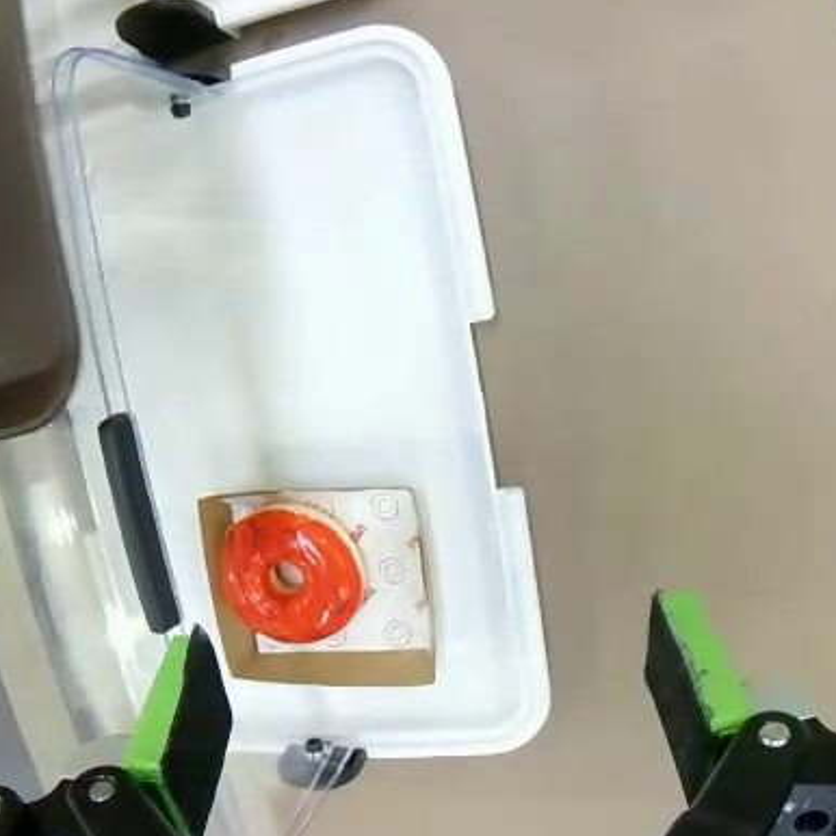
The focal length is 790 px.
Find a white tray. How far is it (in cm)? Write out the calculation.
Pixel: (280, 267)
Edges: (77, 434), (478, 372)
Size in the image = sqrt((478 - 77)^2 + (434 - 372)^2) = 406 px
Actual size: about 25.6 cm
Depth = focal length * actual size / size in the image = 790 * 25.6 / 406 = 49.8 cm
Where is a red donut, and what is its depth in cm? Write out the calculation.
Pixel: (289, 564)
Edges: (221, 573), (362, 573)
Size in the image = 362 - 221 = 141 px
Actual size: about 8.6 cm
Depth = focal length * actual size / size in the image = 790 * 8.6 / 141 = 48.2 cm
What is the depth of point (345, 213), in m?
0.447
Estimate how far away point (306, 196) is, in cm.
44.8
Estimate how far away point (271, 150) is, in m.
0.445
